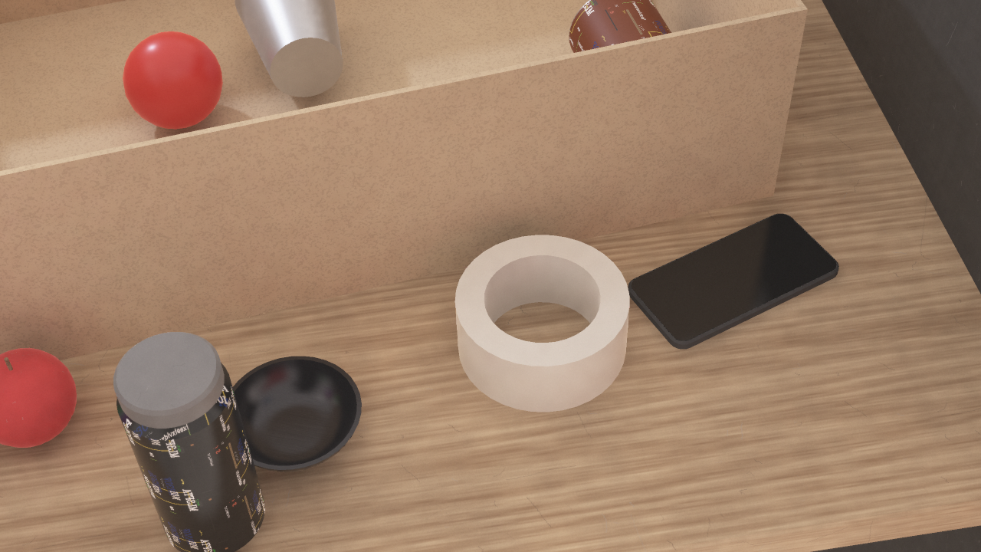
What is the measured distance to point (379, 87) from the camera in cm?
108.6

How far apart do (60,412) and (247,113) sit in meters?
0.33

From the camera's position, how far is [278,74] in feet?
3.40

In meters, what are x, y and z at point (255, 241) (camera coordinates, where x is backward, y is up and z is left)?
(-0.878, 0.023, 0.155)

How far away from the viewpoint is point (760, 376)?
2.892ft

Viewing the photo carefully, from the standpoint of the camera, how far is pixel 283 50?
1023 millimetres

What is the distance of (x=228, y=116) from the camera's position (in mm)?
1067

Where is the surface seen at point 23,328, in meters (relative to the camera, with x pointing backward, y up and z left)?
(-0.875, -0.035, 0.307)

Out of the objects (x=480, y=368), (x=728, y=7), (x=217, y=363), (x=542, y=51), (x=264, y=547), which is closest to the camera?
(x=217, y=363)

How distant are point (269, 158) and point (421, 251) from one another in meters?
0.14

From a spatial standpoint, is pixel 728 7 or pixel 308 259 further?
pixel 728 7

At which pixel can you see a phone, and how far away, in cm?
[732,280], 92.8 cm

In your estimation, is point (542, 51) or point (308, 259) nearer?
point (308, 259)

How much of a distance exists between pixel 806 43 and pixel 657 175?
10.14 inches

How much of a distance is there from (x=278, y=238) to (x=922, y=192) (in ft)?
1.56

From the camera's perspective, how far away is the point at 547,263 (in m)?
0.90

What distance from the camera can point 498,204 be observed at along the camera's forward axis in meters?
0.92

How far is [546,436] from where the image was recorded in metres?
0.85
